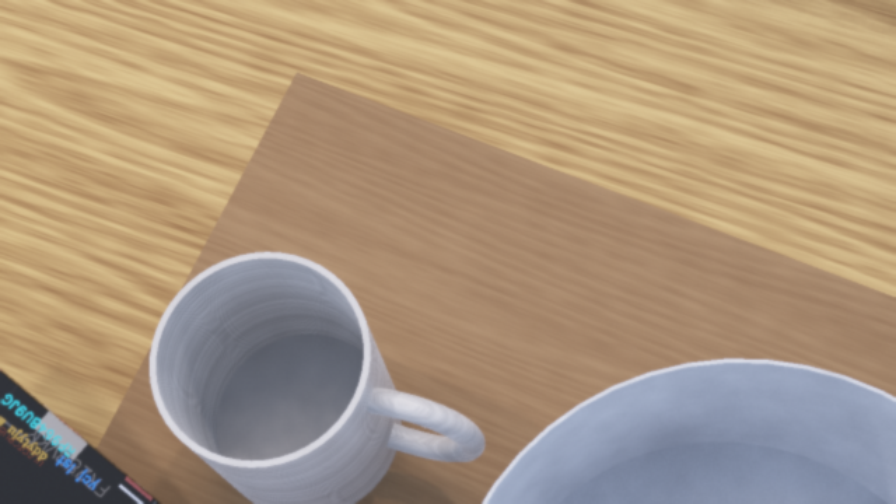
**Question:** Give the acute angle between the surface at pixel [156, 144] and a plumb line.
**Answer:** 90°

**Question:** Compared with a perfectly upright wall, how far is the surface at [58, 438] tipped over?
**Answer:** 50°

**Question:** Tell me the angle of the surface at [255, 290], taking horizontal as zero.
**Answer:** 90°

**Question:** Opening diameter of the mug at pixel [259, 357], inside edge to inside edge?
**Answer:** 77 mm

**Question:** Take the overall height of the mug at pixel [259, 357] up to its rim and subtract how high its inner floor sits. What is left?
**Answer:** 92 mm

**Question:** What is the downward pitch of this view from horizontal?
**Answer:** 69°

